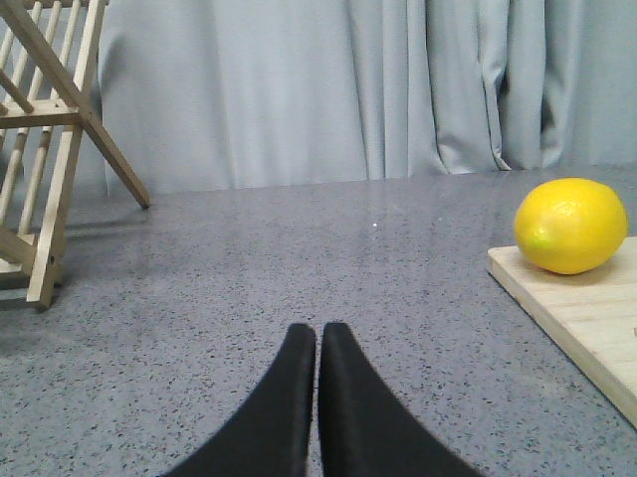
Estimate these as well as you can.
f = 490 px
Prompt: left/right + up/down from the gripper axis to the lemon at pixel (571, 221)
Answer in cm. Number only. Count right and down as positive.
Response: 16.4, 4.0

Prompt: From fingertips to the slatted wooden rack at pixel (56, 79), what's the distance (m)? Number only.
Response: 0.398

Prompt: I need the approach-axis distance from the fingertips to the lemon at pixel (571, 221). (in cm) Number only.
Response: 19.5

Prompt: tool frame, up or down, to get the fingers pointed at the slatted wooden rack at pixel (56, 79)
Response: up

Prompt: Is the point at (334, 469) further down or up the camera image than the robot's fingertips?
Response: down

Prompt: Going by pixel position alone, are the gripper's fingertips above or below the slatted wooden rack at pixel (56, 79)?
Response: below

